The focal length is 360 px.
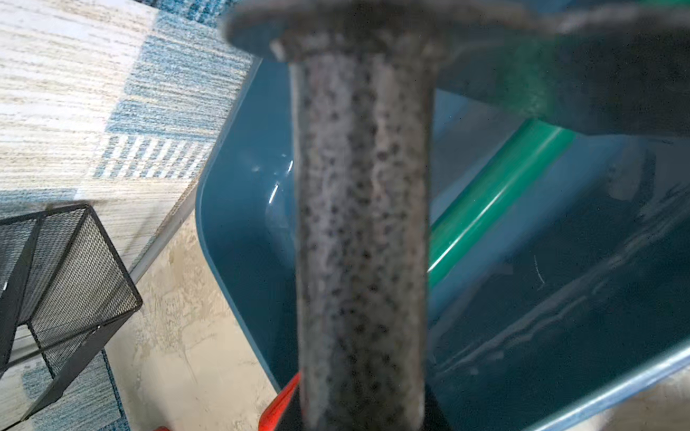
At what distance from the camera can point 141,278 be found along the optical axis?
54.8 cm

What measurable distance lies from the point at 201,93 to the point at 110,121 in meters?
0.078

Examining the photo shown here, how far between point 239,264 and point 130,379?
450mm

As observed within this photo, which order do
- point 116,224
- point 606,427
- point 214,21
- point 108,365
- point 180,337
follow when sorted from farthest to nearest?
point 108,365, point 180,337, point 116,224, point 214,21, point 606,427

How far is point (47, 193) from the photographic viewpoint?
1.179 feet

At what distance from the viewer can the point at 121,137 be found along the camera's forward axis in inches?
13.36

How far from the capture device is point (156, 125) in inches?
13.56

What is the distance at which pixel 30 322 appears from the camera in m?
0.569

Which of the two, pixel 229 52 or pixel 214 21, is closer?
pixel 214 21

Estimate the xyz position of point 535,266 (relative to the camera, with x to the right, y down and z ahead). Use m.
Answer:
(0.116, 0.029, 0.213)

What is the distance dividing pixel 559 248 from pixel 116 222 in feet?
1.590

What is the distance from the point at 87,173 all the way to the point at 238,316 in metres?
0.219

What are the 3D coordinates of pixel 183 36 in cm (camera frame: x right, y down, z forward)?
(-12.4, -13.0, 27.5)

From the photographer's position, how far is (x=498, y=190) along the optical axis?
6.69 inches

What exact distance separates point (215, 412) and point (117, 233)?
24.6cm

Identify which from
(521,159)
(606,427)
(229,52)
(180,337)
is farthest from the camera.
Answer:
(180,337)

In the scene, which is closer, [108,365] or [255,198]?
[255,198]

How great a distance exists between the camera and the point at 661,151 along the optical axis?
0.169m

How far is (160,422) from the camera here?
56.0 cm

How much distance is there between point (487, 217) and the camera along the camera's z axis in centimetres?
17.5

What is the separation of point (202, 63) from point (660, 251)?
1.116ft

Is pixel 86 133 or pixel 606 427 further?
pixel 86 133

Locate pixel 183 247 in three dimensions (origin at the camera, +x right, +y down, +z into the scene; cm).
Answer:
(-20.2, 3.6, 46.4)
